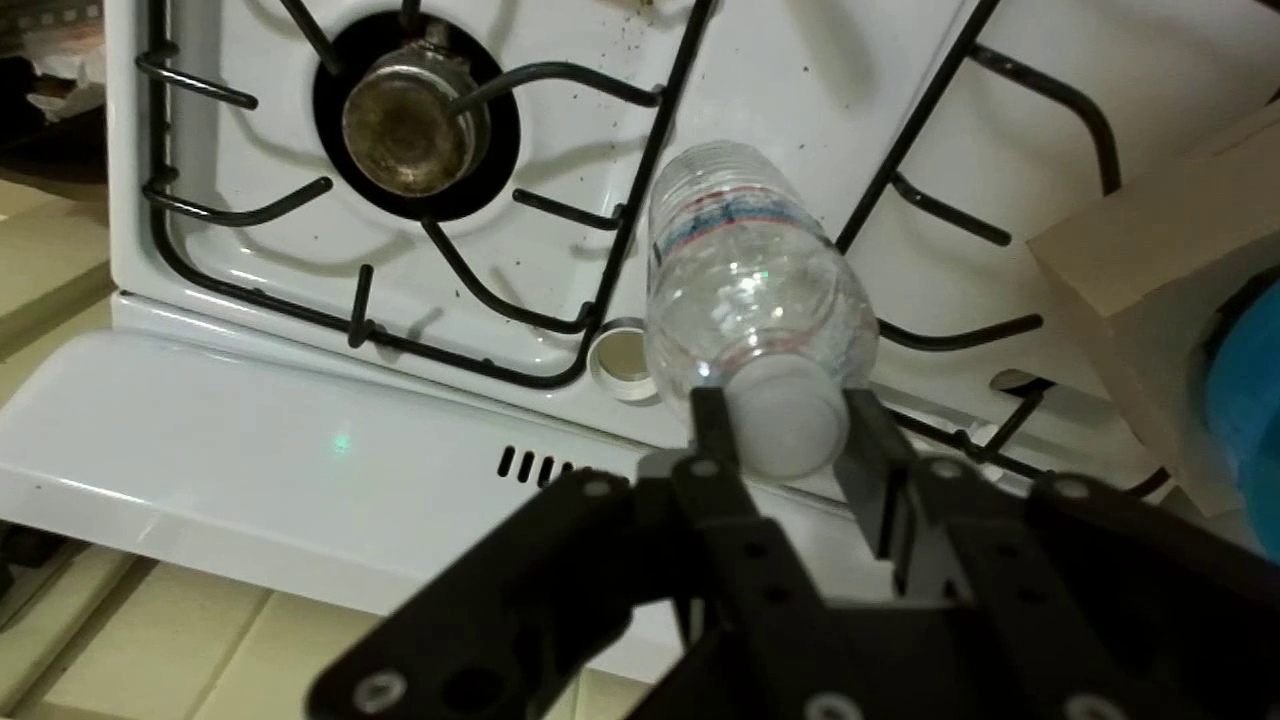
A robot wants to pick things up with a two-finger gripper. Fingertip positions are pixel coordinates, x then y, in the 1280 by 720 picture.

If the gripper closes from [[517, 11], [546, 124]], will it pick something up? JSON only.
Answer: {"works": true}

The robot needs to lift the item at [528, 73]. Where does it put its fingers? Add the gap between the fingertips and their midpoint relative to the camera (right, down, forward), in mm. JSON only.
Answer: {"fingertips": [[559, 26], [564, 99]], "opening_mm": 30, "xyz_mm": [-36, -131, 321]}

